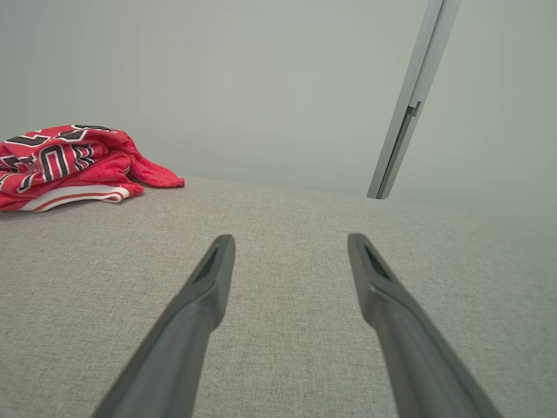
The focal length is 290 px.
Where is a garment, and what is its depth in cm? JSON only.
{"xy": [62, 164], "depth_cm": 28.5}
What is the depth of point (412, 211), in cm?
44.0
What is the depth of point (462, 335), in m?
0.234
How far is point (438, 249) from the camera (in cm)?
34.2
